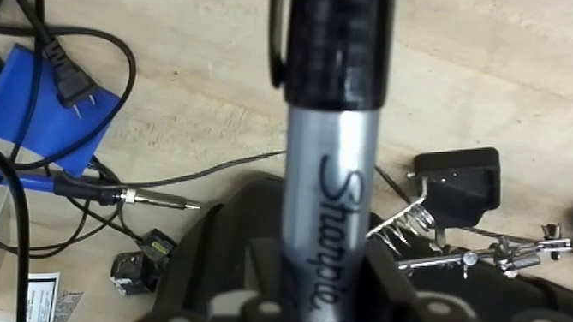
camera range to the marker at pixel column 333, row 157 = 0.147 m
range pixel column 146, row 114 to the marker at pixel column 333, row 157 = 0.318 m
shallower of pixel column 224, row 109 and pixel column 164, row 188 = pixel column 224, row 109
pixel column 127, row 79 depth estimate = 0.415 m
pixel column 146, row 114 z distance from camera = 0.443 m
depth reading for pixel column 325, row 163 = 0.147 m
